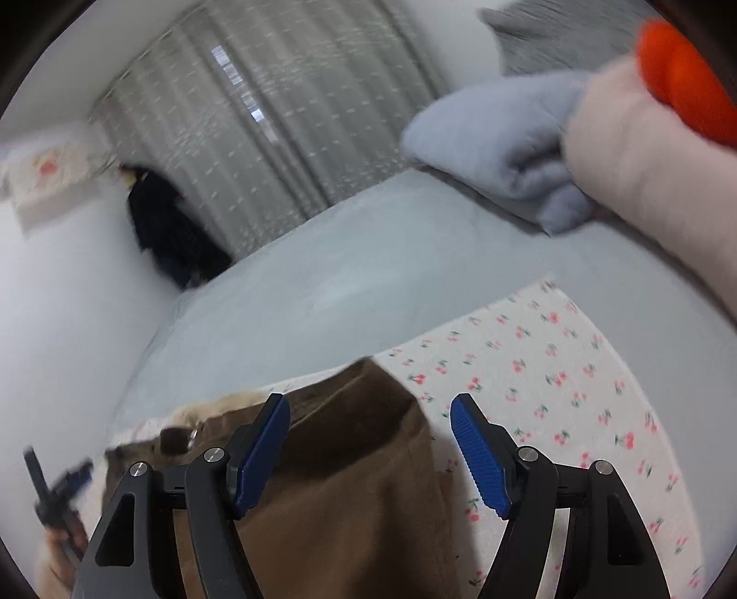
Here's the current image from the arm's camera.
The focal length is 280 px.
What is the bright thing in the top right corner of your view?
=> It is a rounded, puffy orange-red object.
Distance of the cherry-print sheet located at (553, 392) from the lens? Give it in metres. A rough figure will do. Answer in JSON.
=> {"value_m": 0.2}
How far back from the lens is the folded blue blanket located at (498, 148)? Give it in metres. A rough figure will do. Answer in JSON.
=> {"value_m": 0.4}
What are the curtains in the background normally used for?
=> Covering a window and blocking light
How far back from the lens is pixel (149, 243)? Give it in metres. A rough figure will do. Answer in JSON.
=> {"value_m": 1.8}
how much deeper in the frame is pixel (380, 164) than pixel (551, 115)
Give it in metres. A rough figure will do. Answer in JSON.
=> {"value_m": 1.7}
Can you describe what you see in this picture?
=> My two gripper fingers with blue pads are in front of a bed that has a brown cloth item and a white cloth with a small red print on it, with folded bedding and curtains further back.
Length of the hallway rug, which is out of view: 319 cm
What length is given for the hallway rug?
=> The hallway rug's length is given as 319 cm.
